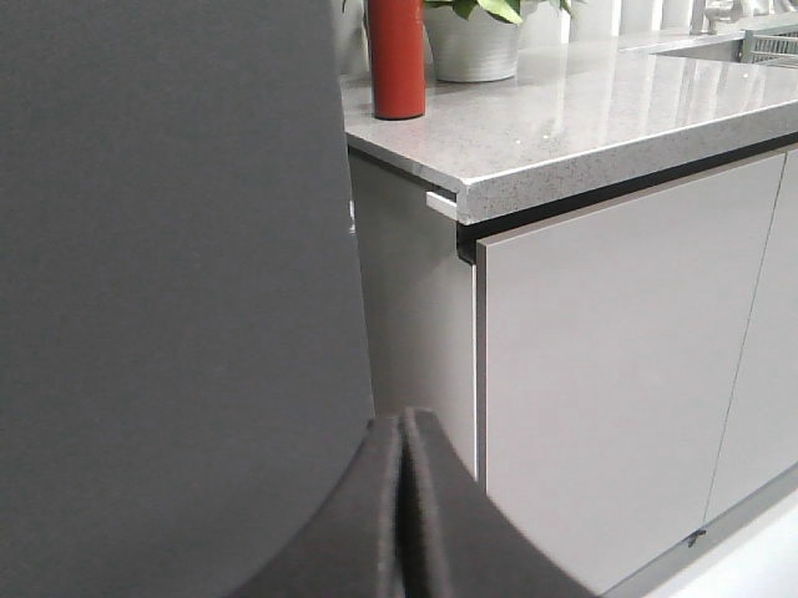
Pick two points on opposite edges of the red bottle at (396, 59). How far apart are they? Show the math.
Physical span ≈ 6.9 cm
Edges: (370, 60), (423, 58)
Span in pixels = √((423 − 370)² + (60 − 58)²) = 53 px
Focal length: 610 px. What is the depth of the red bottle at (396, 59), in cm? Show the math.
Distance from the camera = focal length × physical span / span in pixels = 610 × 6.9 / 53 = 79.4 cm
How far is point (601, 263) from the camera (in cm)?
75.1
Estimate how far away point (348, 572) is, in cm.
6.6
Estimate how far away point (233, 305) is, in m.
0.419
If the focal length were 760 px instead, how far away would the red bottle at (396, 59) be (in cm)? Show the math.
Distance from the camera = focal length × physical span / span in pixels = 760 × 6.9 / 53 = 98.9 cm
